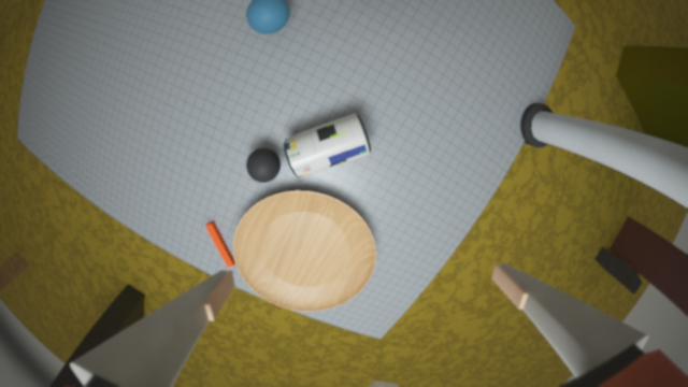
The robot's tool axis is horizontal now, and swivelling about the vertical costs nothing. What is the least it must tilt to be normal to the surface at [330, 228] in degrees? About 89°
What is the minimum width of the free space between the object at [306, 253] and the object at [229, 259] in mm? About 19 millimeters
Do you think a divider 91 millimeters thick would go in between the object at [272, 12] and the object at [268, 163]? Yes
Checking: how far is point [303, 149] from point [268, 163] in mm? About 62 millimeters
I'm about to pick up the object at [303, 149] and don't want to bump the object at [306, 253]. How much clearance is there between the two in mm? About 25 millimeters
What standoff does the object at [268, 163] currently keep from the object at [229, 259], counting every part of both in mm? About 136 millimeters
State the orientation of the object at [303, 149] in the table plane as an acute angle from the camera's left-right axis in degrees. About 19°
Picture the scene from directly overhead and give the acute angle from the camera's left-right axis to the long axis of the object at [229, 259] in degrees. About 73°
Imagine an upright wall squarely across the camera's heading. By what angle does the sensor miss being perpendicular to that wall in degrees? About 20°
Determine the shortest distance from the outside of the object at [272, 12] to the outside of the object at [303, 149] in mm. About 162 millimeters
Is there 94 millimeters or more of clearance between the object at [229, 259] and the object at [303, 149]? Yes
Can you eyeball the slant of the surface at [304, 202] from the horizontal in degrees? About 24°
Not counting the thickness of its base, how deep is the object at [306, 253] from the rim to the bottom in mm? About 25 millimeters
